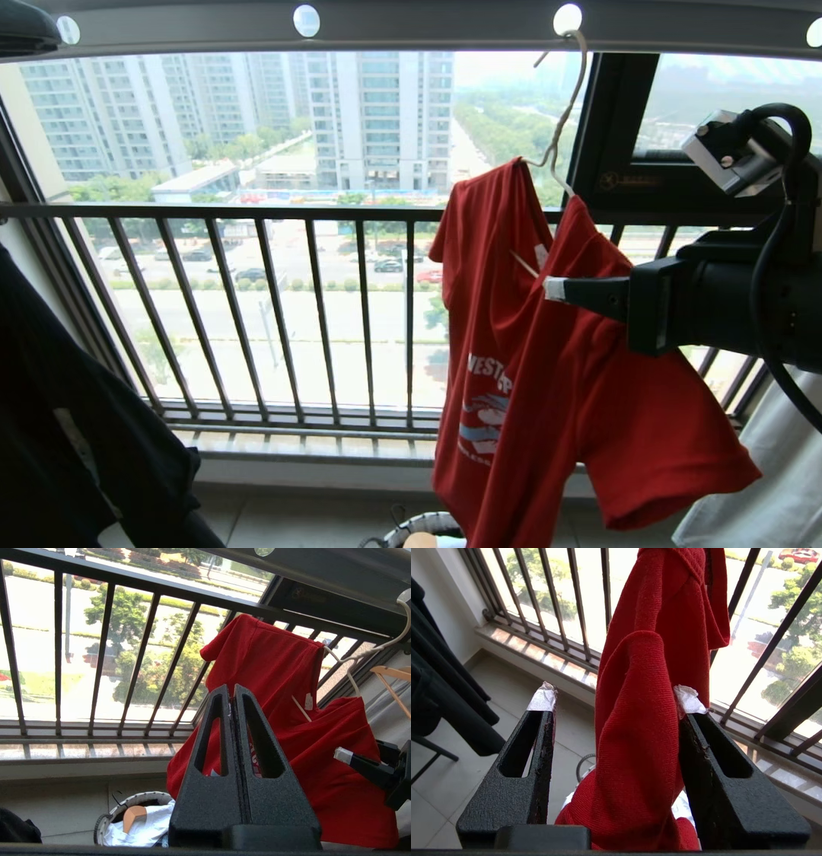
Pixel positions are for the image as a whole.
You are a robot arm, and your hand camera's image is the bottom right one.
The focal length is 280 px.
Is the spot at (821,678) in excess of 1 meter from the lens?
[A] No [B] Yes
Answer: [A] No
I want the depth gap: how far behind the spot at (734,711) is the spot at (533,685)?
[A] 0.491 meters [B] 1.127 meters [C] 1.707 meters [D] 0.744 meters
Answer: [A] 0.491 meters
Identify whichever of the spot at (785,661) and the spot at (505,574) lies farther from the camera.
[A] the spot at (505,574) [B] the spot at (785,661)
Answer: [A] the spot at (505,574)
